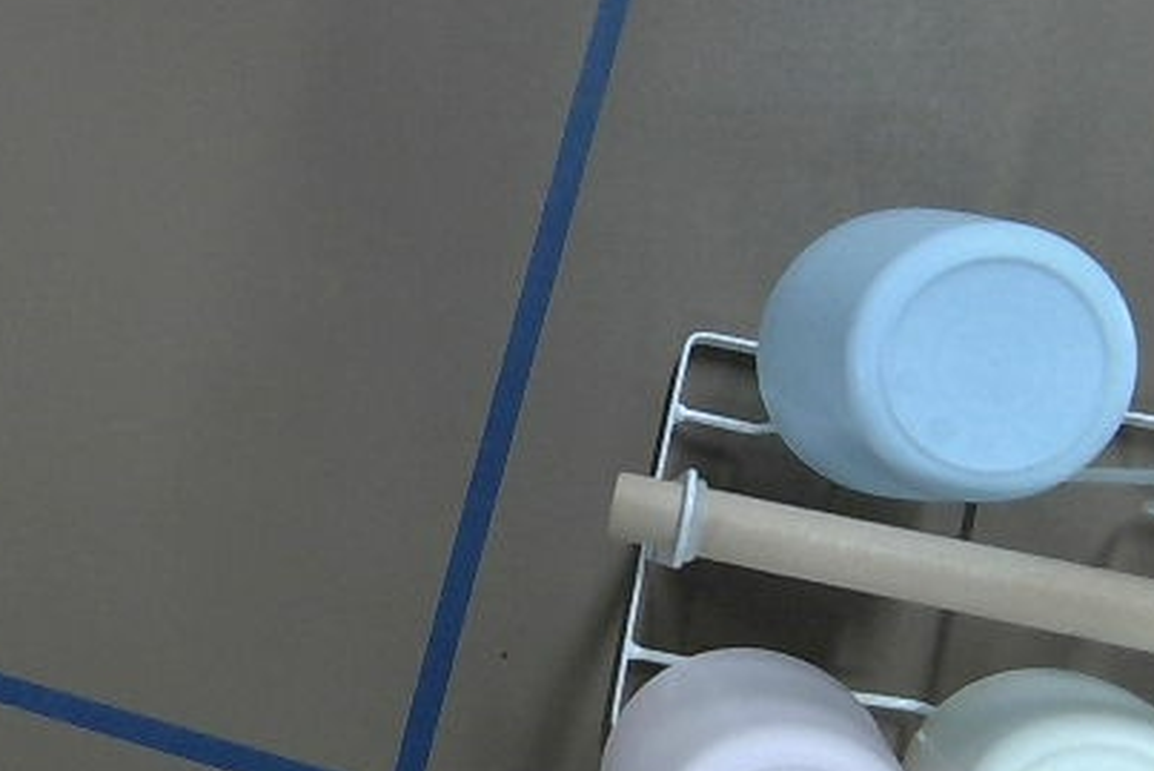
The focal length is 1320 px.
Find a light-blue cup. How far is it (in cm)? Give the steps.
Location: (946, 351)
Endpoints: (760, 355), (1135, 355)
Size in the image = 1135 - 760 = 375 px
Physical size ~ 8.0 cm
Distance = focal length * physical size / size in the image = 1320 * 8.0 / 375 = 28.2 cm
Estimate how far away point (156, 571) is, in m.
0.453
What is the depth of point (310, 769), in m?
0.438
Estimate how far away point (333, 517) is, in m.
0.446
